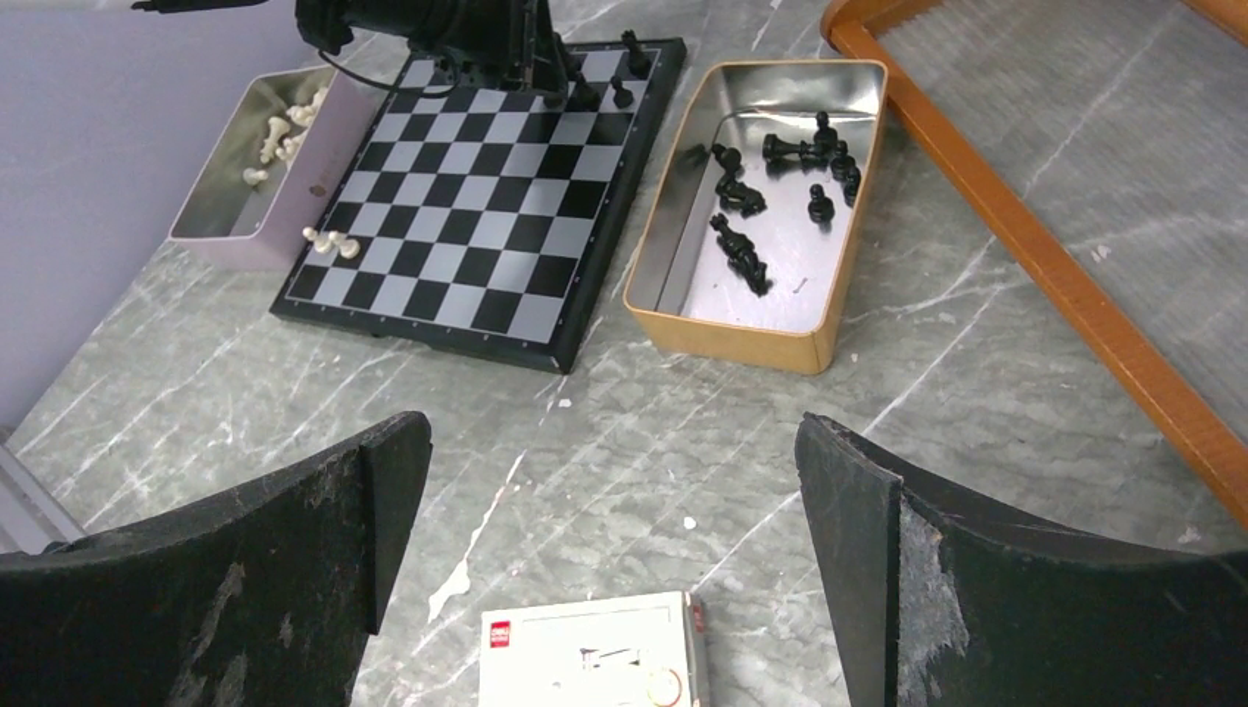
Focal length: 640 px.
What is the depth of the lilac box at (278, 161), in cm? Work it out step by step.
Physical size ≈ 21.2 cm
Opposite edges: (221, 266), (330, 67)
Size in the image = √((330 − 221)² + (266 − 67)²) = 227 px
Depth = focal length × physical size ÷ size in the image = 640 × 21.2 ÷ 227 = 59.8 cm
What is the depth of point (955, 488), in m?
0.096
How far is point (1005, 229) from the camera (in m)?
0.339
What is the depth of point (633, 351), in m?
0.410
